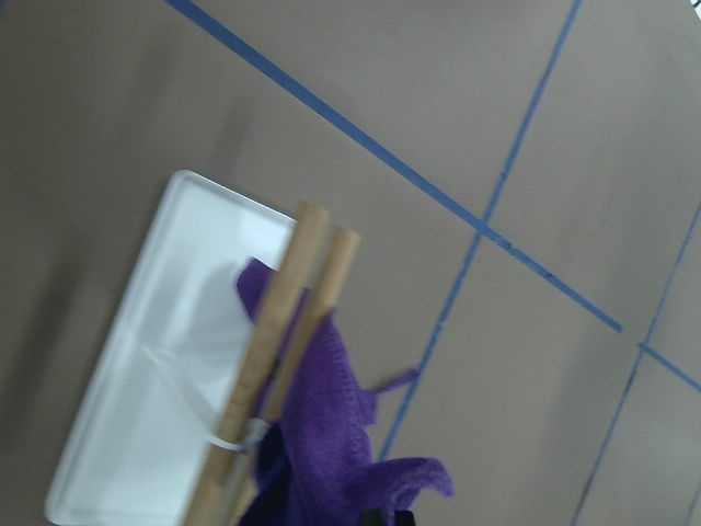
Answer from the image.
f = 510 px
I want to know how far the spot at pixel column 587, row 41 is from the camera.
around 54.0 cm
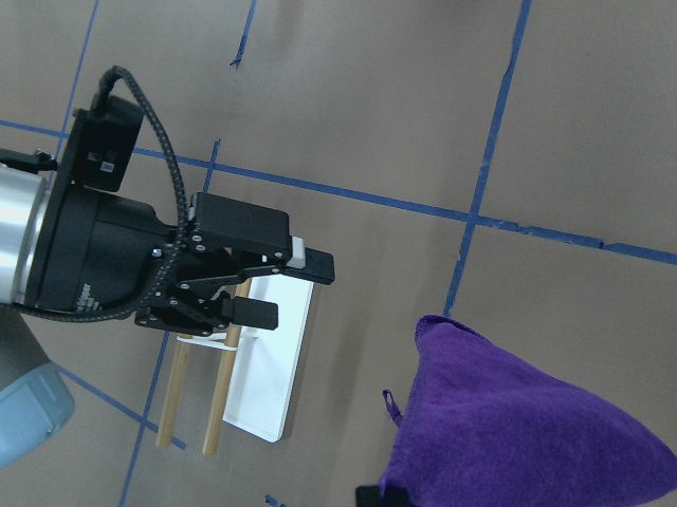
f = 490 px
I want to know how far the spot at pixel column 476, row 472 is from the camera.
around 18.9 cm
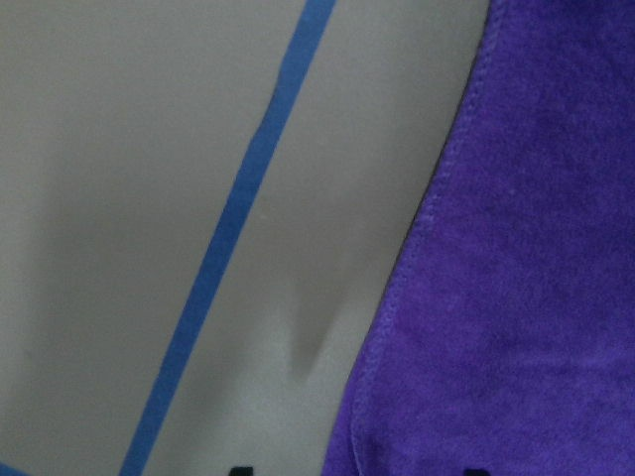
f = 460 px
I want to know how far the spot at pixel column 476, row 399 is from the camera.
around 18.4 cm
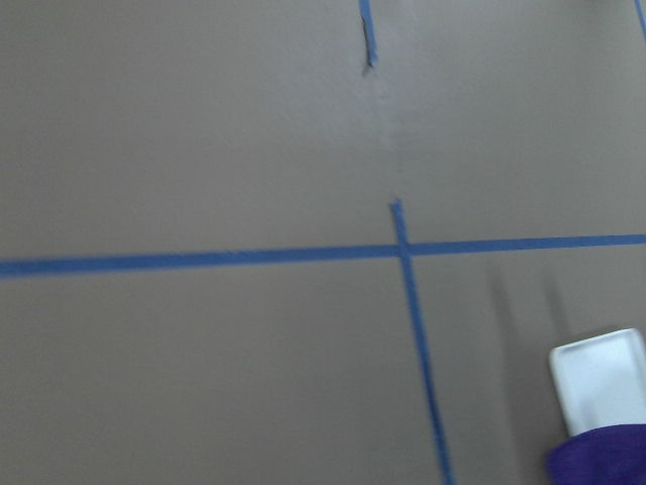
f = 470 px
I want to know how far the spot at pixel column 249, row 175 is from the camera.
around 33.4 cm
